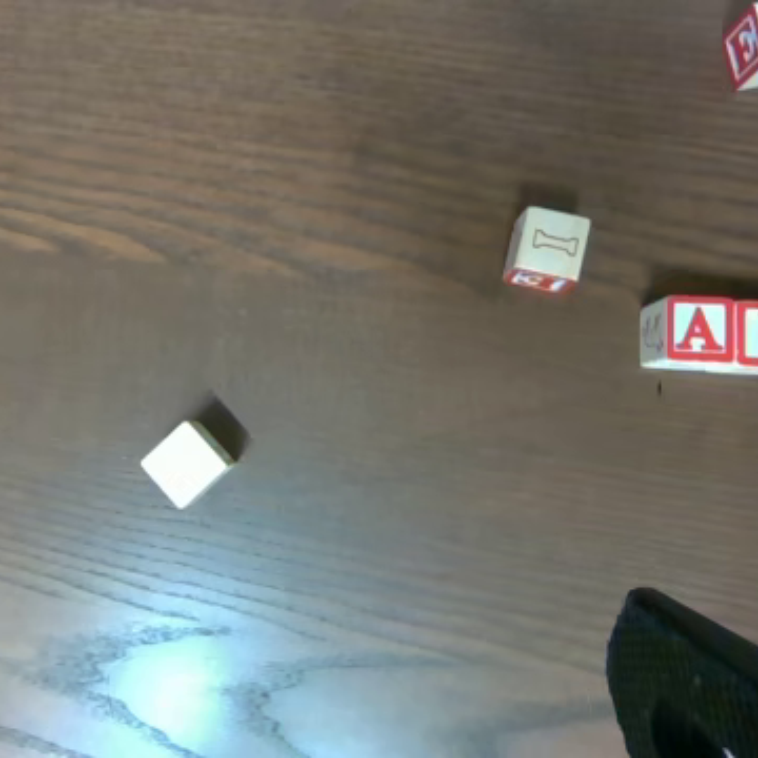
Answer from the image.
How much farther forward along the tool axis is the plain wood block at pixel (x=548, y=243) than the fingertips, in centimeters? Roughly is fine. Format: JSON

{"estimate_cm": 24}

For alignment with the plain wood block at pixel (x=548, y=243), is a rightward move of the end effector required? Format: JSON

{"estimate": true}

